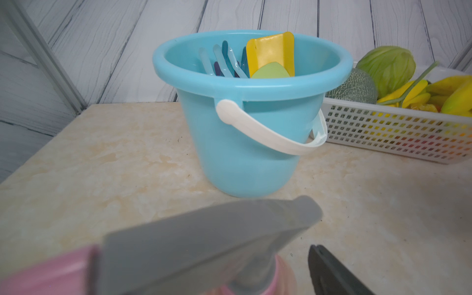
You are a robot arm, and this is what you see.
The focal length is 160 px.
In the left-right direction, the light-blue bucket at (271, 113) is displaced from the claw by 0.025 m to the right.
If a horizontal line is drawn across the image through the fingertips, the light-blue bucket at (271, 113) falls above it.
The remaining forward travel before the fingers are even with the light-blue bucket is 0.071 m.
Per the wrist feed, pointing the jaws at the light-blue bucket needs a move up.
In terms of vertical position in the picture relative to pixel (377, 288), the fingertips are further up.
